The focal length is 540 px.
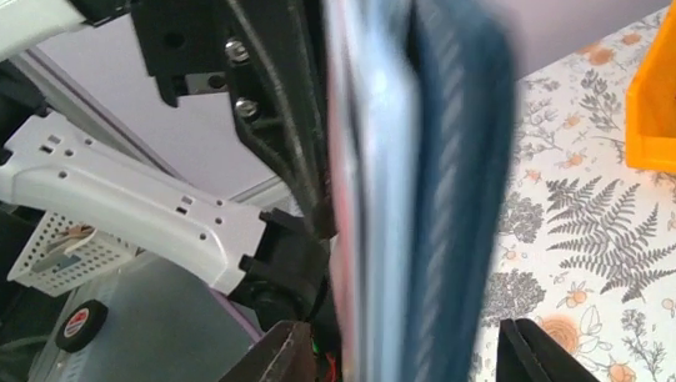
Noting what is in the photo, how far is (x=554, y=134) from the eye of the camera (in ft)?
1.828

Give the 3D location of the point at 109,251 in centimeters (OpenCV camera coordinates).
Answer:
(-35.5, 9.3, 89.5)

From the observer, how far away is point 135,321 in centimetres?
78.8

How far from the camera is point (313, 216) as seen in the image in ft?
0.394

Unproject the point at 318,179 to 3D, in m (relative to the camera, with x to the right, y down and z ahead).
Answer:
(-0.004, -0.003, 0.118)

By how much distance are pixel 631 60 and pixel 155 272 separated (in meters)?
0.714

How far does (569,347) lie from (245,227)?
0.906 ft

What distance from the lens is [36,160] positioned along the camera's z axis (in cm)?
40.9

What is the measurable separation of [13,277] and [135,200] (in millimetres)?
635

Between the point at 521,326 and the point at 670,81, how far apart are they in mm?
482

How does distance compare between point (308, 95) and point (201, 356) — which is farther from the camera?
point (201, 356)

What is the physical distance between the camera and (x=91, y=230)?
887 mm

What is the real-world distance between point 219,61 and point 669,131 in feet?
1.473

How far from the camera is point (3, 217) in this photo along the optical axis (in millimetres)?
2080

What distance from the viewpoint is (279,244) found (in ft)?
1.534

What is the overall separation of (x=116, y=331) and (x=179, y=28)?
727 millimetres

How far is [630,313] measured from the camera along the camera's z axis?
39.4 centimetres

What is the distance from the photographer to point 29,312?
71.65 inches

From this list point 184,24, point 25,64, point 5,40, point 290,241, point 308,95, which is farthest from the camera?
point 25,64

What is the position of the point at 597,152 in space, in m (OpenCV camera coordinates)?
(0.260, -0.038, 0.508)

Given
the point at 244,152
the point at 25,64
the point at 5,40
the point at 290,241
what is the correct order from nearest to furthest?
the point at 5,40
the point at 290,241
the point at 25,64
the point at 244,152

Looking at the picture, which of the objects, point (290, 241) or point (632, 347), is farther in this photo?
point (290, 241)

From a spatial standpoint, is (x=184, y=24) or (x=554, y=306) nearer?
(x=184, y=24)
